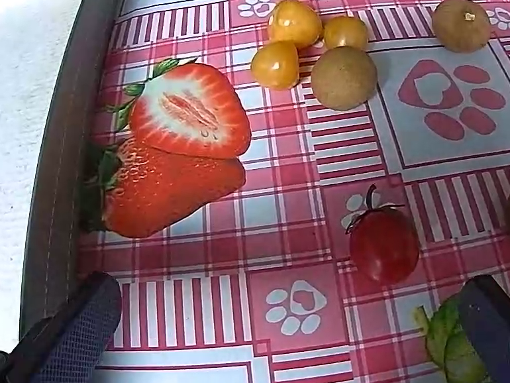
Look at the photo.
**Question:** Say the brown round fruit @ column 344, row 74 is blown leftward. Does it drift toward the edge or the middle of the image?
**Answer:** The middle.

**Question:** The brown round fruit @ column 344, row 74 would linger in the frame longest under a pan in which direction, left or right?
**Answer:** Right.

